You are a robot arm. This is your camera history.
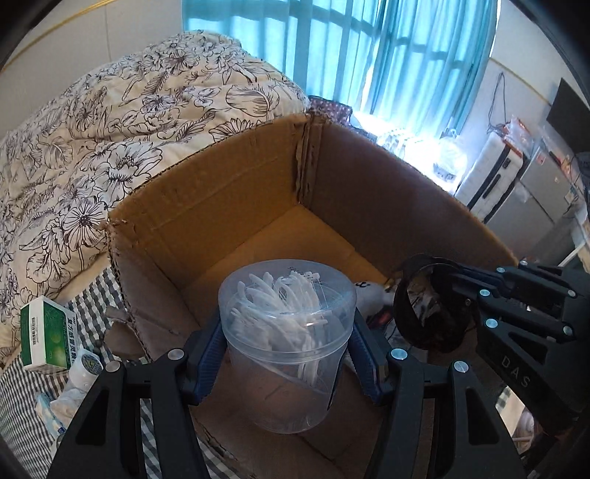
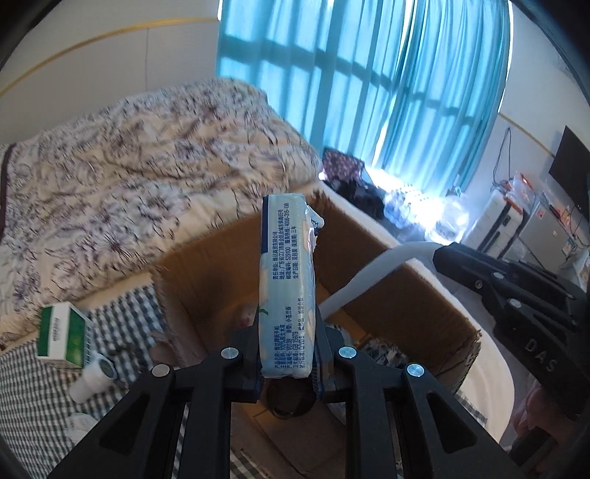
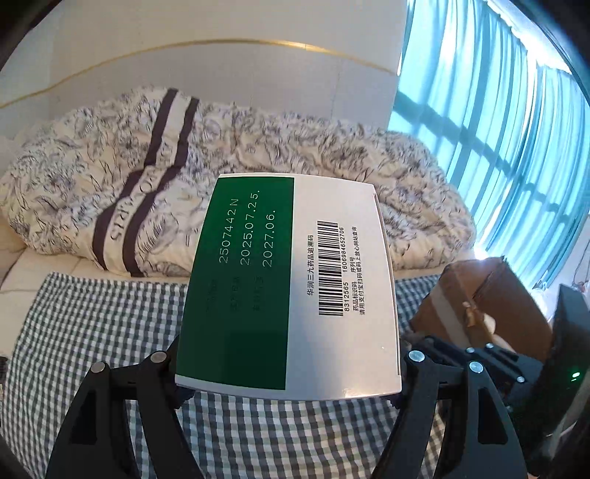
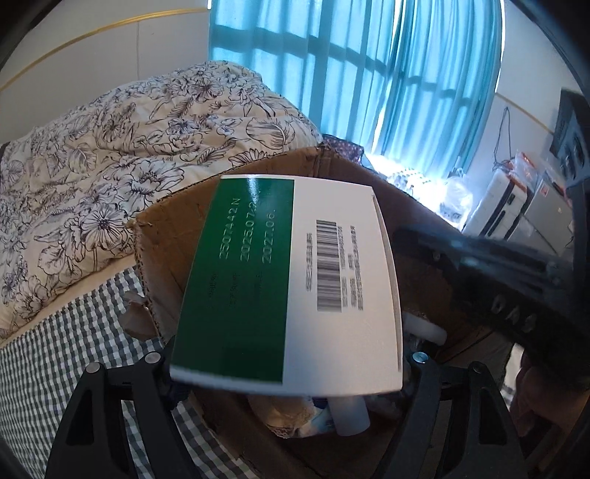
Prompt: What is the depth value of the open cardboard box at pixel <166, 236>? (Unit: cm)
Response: roughly 18.1 cm

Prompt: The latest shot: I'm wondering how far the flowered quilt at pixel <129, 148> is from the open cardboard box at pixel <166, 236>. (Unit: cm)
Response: roughly 35.5 cm

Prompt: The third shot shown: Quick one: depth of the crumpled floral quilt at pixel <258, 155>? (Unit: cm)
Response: roughly 59.3 cm

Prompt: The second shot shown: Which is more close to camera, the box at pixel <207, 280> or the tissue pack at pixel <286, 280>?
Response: the tissue pack

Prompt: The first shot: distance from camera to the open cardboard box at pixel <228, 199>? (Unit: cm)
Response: roughly 20.7 cm

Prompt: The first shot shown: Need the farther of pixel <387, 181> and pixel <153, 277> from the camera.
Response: pixel <387, 181>

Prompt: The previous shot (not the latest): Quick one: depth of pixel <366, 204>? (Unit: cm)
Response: roughly 9.0 cm

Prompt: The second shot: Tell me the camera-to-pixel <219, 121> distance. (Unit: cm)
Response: roughly 46.9 cm

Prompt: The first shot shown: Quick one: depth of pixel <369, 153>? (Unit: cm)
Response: roughly 18.4 cm

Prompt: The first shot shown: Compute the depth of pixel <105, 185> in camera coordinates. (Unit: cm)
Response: roughly 25.2 cm

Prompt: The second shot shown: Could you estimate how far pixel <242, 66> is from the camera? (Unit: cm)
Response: roughly 86.0 cm

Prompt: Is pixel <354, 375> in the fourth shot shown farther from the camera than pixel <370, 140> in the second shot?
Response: no

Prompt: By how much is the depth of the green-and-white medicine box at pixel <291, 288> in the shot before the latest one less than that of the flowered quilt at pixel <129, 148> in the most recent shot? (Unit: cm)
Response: 28.8 cm

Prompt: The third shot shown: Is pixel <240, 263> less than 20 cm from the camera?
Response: yes

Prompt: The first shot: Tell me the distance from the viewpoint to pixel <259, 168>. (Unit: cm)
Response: roughly 20.9 cm

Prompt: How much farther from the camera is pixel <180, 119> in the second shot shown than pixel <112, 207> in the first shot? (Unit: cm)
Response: 18.7 cm

